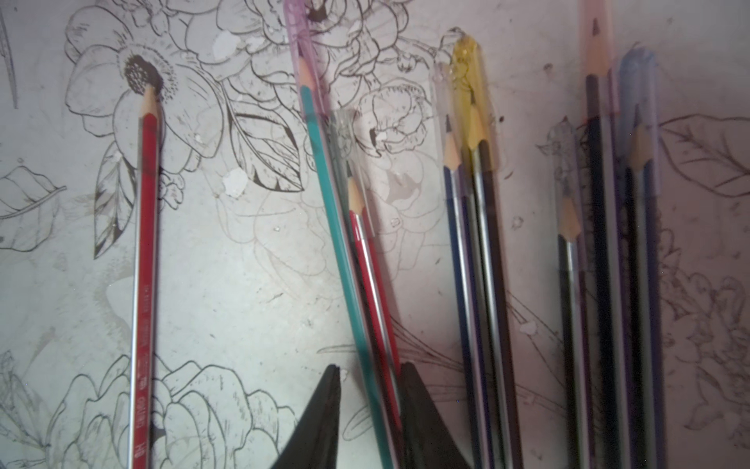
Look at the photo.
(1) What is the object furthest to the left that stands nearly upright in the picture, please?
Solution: It is a red pencil.
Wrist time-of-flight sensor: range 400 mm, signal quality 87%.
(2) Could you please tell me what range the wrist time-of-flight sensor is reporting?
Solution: 400 mm
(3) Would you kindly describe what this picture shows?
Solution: Several pencils, most with clear or tinted caps over their tips, lie in groups on a pale floral surface, with dark gripper fingers at the bottom edge.
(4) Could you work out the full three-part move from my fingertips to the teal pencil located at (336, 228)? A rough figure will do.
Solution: 1 centimetre left, 4 centimetres up and 3 centimetres forward
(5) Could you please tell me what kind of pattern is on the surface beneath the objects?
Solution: Line-drawn flowers and leaves
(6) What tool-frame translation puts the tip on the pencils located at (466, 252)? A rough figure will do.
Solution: 4 centimetres right, 4 centimetres up and 2 centimetres forward
